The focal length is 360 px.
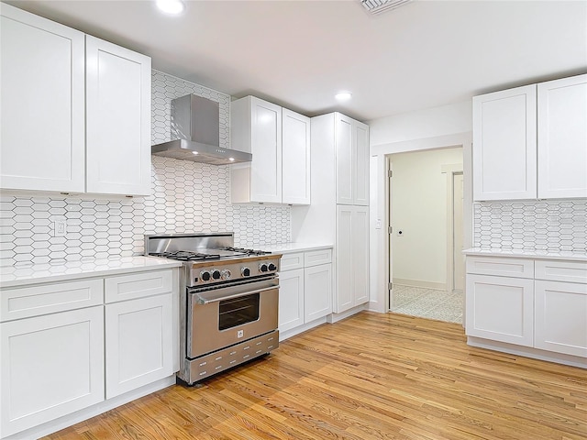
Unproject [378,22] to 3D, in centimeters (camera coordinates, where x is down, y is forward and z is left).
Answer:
(-131, 237, -56)

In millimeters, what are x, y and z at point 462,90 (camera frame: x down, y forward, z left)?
(-1321, 3635, -1723)

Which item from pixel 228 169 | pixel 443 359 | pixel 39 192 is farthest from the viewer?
pixel 228 169

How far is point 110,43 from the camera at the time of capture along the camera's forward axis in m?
2.46

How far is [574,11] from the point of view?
2.24m

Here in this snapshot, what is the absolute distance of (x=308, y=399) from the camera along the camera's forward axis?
2.45 m

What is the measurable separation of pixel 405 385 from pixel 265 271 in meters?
1.40

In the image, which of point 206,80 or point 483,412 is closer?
point 483,412

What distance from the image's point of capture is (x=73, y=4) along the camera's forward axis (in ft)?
7.03

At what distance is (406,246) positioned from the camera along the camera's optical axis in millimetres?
6438

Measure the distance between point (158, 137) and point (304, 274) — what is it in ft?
6.37

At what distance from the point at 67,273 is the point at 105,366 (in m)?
0.63

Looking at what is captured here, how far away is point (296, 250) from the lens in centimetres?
365

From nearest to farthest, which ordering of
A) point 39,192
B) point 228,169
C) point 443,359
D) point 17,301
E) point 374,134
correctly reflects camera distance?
point 17,301 < point 39,192 < point 443,359 < point 228,169 < point 374,134

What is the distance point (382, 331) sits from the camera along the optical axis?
12.9 ft

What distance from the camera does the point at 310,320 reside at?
385 centimetres

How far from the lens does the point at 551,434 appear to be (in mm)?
2055

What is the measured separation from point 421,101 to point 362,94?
742mm

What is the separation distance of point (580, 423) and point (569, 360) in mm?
1077

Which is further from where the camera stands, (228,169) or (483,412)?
(228,169)

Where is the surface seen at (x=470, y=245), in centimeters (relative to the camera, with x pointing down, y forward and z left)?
(28, 394, -195)

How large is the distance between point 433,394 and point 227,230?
2.32m

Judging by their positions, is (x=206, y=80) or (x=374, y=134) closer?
(x=206, y=80)
